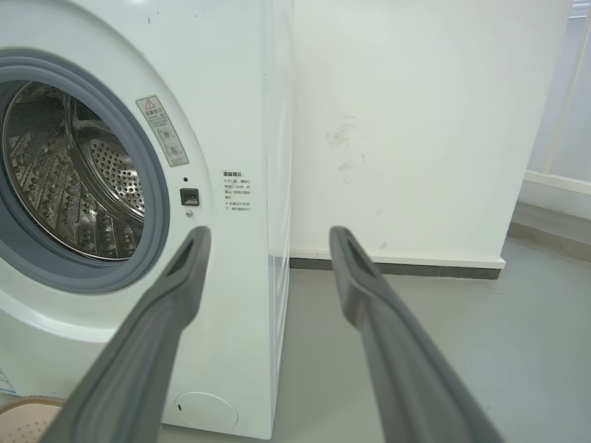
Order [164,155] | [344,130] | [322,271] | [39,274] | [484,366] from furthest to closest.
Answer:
[322,271]
[344,130]
[484,366]
[39,274]
[164,155]

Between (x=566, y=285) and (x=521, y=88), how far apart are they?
653mm

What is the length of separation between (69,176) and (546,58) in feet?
4.045

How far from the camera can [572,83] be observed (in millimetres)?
1202

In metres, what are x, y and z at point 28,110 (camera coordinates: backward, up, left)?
(-0.531, 0.217, 0.519)

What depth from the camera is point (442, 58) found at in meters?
0.815

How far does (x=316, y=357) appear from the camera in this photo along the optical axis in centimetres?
75.3

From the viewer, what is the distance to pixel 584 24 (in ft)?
3.635

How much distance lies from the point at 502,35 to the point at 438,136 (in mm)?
278

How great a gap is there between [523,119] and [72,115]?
1.168m

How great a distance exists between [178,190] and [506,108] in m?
0.908

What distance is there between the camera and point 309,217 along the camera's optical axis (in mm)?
1022

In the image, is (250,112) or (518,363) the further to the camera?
(518,363)

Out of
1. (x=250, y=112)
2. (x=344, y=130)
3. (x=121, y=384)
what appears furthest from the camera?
(x=344, y=130)

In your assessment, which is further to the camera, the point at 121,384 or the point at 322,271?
the point at 322,271

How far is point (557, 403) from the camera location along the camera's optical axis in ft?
2.137

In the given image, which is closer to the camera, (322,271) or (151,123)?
(151,123)

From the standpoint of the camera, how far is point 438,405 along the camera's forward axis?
6.1cm

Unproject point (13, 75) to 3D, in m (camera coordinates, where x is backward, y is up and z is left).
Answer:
(-0.314, 0.172, 0.329)

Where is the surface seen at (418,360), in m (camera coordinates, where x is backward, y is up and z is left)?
(-0.069, -0.030, -0.027)

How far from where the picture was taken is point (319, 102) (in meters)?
0.878

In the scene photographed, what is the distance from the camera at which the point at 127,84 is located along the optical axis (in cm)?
31.4

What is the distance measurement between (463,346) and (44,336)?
2.991 feet
